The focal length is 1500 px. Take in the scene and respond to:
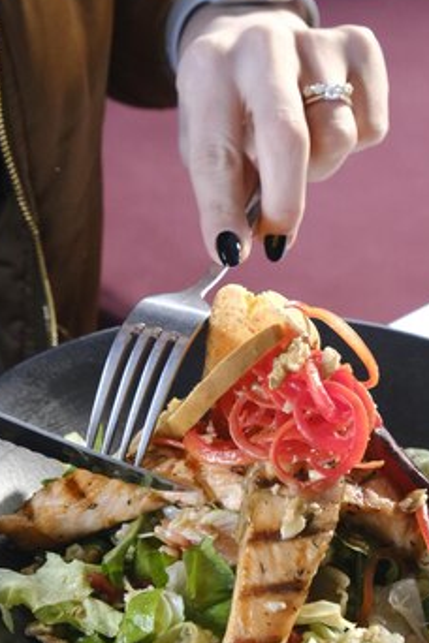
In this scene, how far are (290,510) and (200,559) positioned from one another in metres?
0.08

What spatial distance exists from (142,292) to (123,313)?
0.11 ft

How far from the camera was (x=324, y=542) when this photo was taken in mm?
822

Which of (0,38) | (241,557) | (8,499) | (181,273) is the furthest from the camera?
(181,273)

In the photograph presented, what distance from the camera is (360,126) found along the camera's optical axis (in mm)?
1148

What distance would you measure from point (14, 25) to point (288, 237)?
388mm

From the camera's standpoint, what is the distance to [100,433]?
38.4 inches

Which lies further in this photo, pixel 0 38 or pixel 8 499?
pixel 0 38

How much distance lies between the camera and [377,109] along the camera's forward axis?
1150mm

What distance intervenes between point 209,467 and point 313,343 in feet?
0.32

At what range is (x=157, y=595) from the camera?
2.79ft

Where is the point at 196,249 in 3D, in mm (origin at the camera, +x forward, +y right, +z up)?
(1800, -21, 87)

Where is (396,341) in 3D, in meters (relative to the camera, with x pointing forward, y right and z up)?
(1.07, 0.13, -0.01)

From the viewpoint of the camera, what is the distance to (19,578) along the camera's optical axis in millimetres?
871

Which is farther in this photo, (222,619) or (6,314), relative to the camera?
(6,314)

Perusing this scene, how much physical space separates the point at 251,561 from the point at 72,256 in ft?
2.35

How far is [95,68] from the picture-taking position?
4.79 ft

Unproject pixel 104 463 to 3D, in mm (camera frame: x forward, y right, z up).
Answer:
(855, -63, -81)

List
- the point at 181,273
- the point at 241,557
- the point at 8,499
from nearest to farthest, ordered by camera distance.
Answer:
the point at 241,557 < the point at 8,499 < the point at 181,273

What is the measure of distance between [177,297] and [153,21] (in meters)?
0.54

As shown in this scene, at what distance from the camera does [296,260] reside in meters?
1.79

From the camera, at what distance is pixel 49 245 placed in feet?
4.75

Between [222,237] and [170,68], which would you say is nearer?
[222,237]
